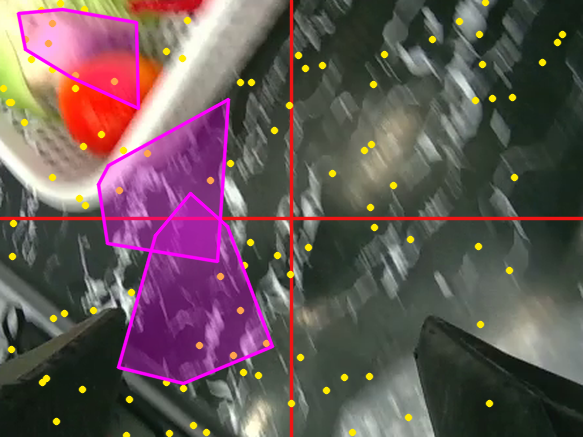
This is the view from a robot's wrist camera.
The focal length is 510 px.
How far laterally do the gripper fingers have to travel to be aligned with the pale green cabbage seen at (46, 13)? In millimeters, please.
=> Left 140 millimetres.
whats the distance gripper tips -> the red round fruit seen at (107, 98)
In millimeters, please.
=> 228 millimetres.
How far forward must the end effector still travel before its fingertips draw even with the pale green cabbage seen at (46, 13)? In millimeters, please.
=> 244 millimetres.
